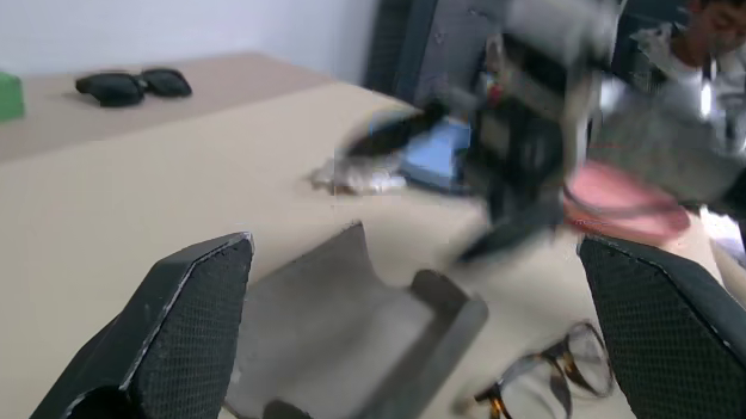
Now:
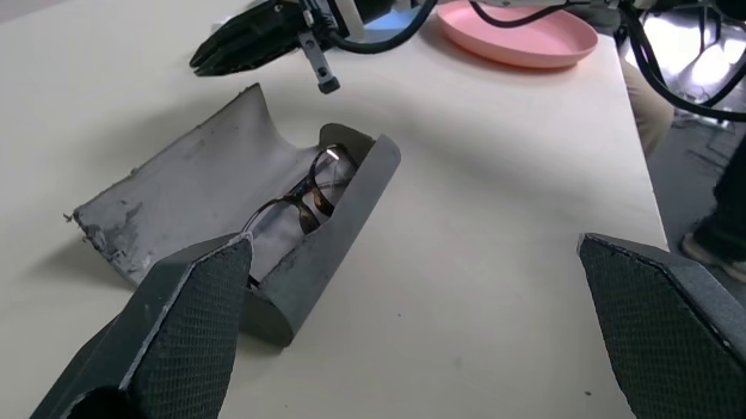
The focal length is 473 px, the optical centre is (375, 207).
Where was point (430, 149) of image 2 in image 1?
[515, 311]
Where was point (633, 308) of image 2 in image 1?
on the gripper
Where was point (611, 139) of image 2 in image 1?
hidden
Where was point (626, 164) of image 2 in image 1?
hidden
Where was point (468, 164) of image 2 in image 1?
[552, 333]
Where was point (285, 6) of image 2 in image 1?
moved
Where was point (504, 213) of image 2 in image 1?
[588, 395]
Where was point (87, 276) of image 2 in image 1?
hidden
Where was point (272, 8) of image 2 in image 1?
moved
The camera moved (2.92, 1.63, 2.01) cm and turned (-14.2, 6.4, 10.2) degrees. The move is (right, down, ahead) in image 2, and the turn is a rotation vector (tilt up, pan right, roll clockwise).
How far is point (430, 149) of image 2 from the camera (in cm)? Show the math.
In image 1: (515, 311)
Lens distortion: small
With the camera's turn undone = (515, 311) rotated by (14.2, -6.4, -10.2) degrees = (463, 171)
Disparity in x = 463 - 430 = 33 px
Pixels from centre = 463 - 375 = 88 px
Depth = (focal length × move right - pixels from centre × move ahead) / disparity = (473 × 2.92 - 88 × 2.01) / 33 = (1381.16 - 176.88) / 33 = 1204.28 / 33 = 36.5 cm
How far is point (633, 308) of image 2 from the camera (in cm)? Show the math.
In image 1: it moves with the camera, so can't triangulate
Depth by eye ≈ 8.2 cm
